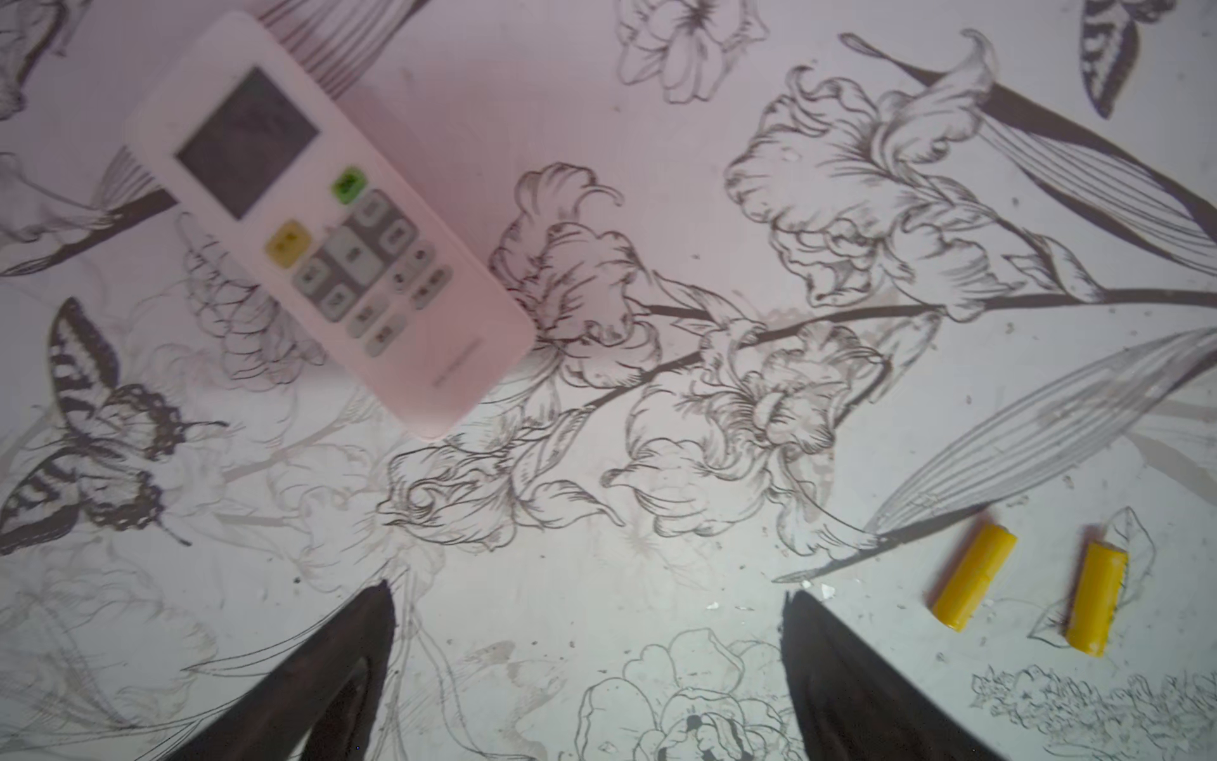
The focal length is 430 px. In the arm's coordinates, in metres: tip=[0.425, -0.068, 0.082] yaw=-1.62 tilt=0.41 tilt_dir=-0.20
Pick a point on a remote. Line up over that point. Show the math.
Remote: at (330, 224)
Where the gripper would land: (568, 499)
Error right in the image: about -0.076 m
Error up in the image: about 0.092 m
Image right, in the arm's axes = (cos(yaw), sin(yaw)) = (cos(-1.62), sin(-1.62)) = (-0.049, -0.999)
Image up, in the arm's axes = (-sin(yaw), cos(yaw)) = (0.999, -0.049)
Move = error right * image right + error up * image up = -0.076 * (-0.049, -0.999) + 0.092 * (0.999, -0.049) = (0.096, 0.071) m
Goal = tip + move = (0.425, -0.068) + (0.096, 0.071) = (0.521, 0.003) m
Distance to move = sqrt(0.096^2 + 0.071^2) = 0.119 m
Already lined up (within 0.02 m)? 0.119 >= 0.02, so no
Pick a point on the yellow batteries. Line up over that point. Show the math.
Yellow batteries: at (973, 576)
Where the gripper would land: (568, 499)
Error right in the image: about 0.163 m
Error up in the image: about -0.032 m
Image right, in the arm's axes = (cos(yaw), sin(yaw)) = (cos(-1.62), sin(-1.62)) = (-0.049, -0.999)
Image up, in the arm's axes = (-sin(yaw), cos(yaw)) = (0.999, -0.049)
Move = error right * image right + error up * image up = 0.163 * (-0.049, -0.999) + (-0.032) * (0.999, -0.049) = (-0.040, -0.161) m
Goal = tip + move = (0.425, -0.068) + (-0.040, -0.161) = (0.385, -0.229) m
Distance to move = sqrt((-0.040)^2 + (-0.161)^2) = 0.166 m
Already lined up (within 0.02 m)? 0.166 >= 0.02, so no
